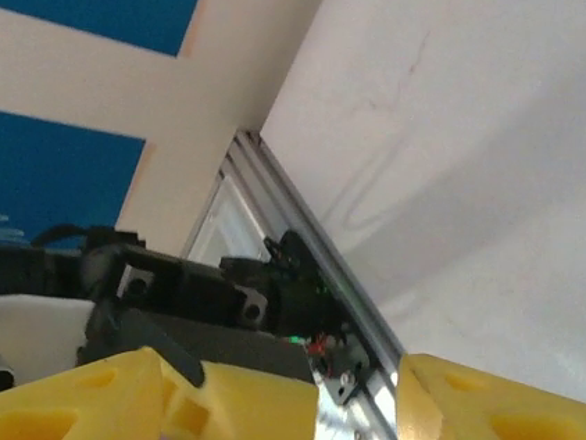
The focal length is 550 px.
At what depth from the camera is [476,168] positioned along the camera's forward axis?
1.462 feet

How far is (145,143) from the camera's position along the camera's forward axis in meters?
0.740

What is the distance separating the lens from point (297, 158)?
25.91 inches

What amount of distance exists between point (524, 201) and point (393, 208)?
0.439 feet

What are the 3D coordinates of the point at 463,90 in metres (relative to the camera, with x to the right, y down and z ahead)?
(0.145, -0.111, 0.463)

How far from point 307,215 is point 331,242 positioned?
0.174ft

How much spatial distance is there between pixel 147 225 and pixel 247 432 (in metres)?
0.739

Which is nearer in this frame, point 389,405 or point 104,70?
point 389,405

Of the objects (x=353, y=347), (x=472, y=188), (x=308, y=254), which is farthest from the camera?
(x=308, y=254)

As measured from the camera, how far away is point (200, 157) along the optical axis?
2.603 ft

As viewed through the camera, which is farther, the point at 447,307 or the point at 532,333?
the point at 447,307

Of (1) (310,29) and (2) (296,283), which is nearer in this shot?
(2) (296,283)

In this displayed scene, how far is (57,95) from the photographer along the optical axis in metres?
0.647

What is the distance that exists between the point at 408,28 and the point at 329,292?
0.276 meters

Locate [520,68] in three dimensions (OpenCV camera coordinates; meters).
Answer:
(0.176, -0.118, 0.421)

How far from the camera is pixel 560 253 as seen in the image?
0.383m

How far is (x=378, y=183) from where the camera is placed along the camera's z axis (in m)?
0.538

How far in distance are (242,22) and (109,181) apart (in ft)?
0.943

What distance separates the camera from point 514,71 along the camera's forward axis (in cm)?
42.4

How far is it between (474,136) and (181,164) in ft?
1.509

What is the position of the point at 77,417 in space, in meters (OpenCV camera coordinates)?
(-0.027, 0.025, 0.070)

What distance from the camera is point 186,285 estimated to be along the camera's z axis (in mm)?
192

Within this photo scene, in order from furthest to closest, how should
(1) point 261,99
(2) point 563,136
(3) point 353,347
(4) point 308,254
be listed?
(1) point 261,99 → (4) point 308,254 → (3) point 353,347 → (2) point 563,136
